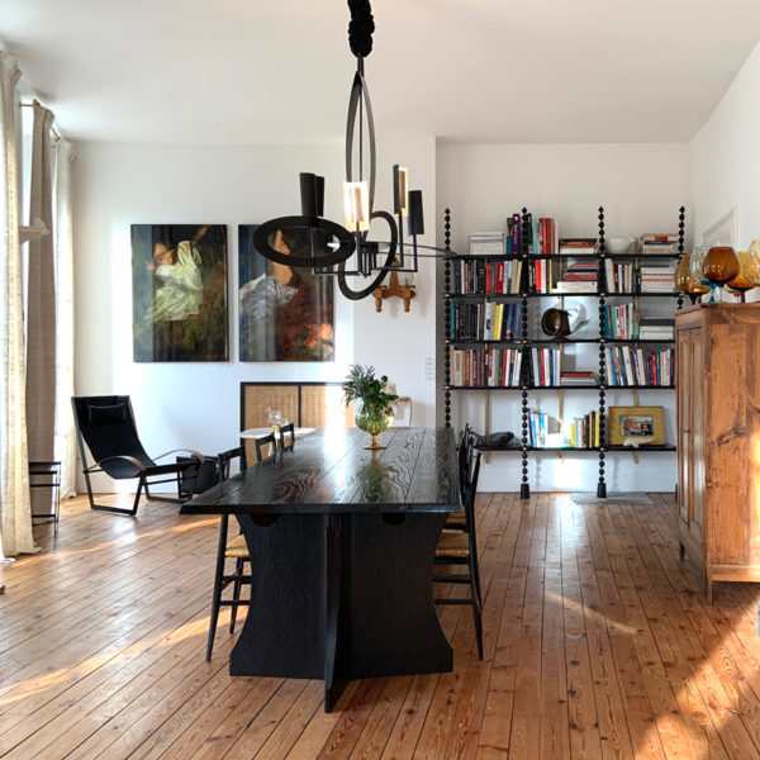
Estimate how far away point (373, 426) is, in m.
4.469
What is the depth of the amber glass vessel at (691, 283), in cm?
531.8
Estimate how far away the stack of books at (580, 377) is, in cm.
719.9
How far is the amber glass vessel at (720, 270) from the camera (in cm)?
453.1
